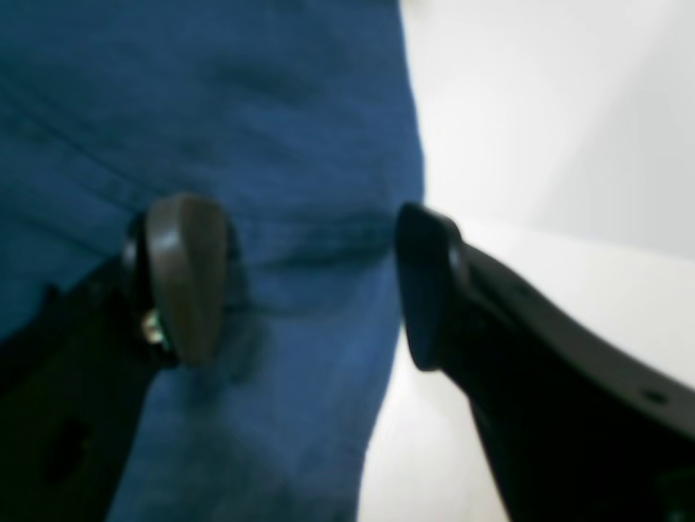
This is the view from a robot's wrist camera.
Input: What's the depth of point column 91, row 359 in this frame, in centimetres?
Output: 6.7 centimetres.
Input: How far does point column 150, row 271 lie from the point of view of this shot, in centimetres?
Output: 8.0 centimetres.
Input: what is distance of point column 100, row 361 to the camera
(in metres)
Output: 0.069 metres.
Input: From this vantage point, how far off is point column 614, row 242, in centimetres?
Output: 16.1 centimetres.
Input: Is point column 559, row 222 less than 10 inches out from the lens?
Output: Yes.
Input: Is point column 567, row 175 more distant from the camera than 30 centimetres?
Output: No.
